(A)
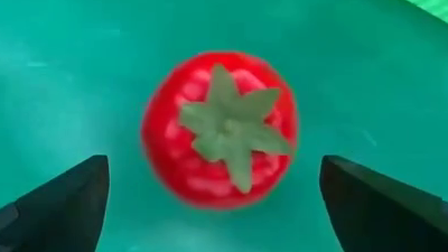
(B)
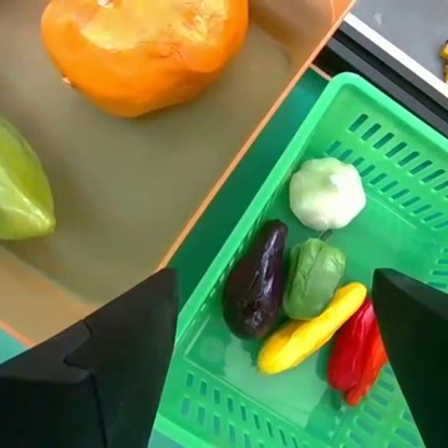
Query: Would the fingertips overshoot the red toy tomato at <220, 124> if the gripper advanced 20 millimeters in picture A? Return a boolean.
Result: false
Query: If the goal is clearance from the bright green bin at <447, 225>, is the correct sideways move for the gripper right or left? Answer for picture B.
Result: left
